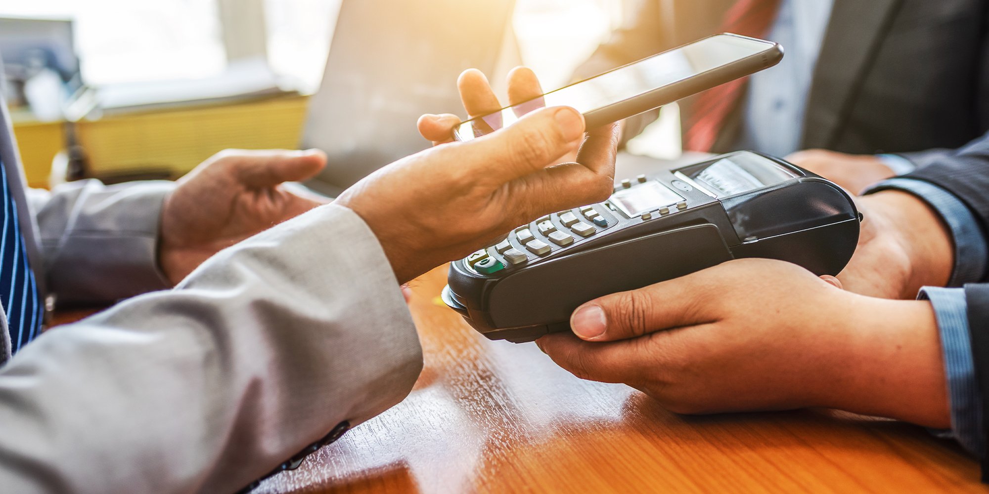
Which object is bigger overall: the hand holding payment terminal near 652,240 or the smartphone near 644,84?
The hand holding payment terminal.
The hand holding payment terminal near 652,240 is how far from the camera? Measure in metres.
~0.306m.
